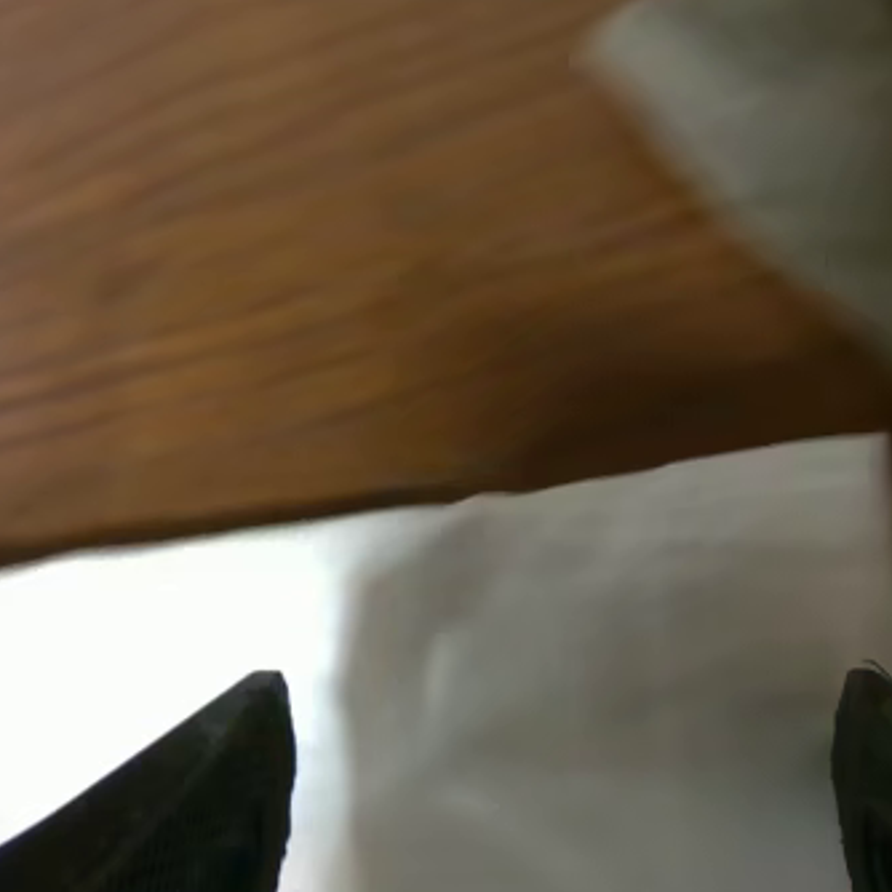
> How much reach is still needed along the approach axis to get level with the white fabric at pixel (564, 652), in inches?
0.6 inches
